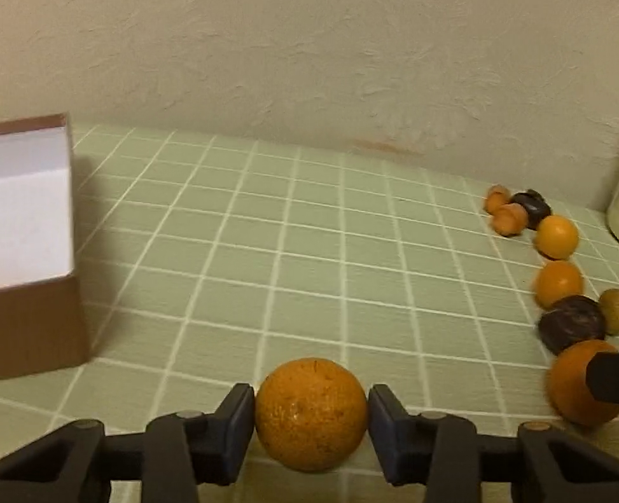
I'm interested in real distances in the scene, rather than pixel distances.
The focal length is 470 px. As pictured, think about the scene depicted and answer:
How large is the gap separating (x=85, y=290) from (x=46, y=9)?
334mm

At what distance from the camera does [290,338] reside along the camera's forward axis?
0.711 feet

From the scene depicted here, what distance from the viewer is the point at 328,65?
40.7cm

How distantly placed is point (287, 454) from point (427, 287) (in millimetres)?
161

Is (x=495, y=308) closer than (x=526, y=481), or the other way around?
(x=526, y=481)

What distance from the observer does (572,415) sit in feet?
0.61

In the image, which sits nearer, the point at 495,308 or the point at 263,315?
the point at 263,315

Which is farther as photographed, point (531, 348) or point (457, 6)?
point (457, 6)

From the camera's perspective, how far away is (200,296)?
0.761 ft

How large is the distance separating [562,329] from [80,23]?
469 mm

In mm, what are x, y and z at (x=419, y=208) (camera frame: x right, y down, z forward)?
(84, -34, 356)

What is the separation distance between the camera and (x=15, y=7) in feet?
1.20

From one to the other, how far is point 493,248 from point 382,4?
0.23m

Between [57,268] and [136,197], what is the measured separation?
0.09 metres

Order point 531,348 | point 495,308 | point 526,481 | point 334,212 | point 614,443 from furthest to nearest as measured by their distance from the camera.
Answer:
point 334,212
point 495,308
point 531,348
point 614,443
point 526,481

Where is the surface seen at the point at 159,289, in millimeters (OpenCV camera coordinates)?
(-76, 19, 231)

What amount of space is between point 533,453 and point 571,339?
0.566ft

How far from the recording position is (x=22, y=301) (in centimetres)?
15.0

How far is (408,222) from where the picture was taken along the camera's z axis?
33.3 cm

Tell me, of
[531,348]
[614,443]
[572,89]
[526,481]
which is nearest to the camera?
[526,481]

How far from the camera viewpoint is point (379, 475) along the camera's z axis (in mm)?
159

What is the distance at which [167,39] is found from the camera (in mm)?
394

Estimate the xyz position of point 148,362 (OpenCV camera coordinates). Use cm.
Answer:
(-6.9, 4.6, 19.0)
